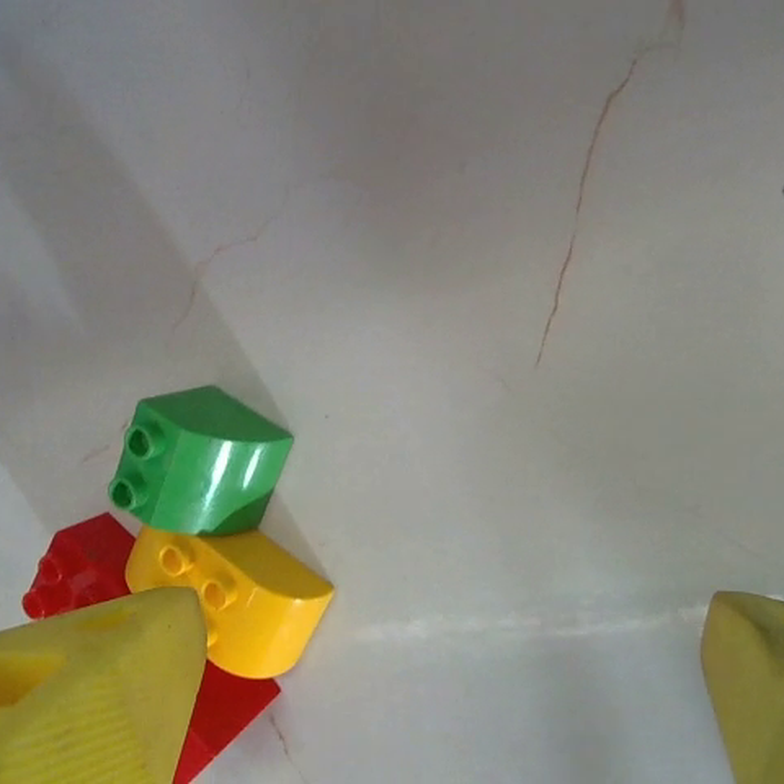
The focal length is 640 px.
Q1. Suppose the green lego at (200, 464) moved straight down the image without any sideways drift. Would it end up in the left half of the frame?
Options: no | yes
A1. yes

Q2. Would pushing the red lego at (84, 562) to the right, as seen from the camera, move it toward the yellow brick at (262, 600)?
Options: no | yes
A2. yes

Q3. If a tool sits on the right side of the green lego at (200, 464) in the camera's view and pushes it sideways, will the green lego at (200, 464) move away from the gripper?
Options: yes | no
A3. yes

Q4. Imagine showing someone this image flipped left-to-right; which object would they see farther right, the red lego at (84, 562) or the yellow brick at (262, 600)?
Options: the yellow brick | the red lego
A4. the red lego

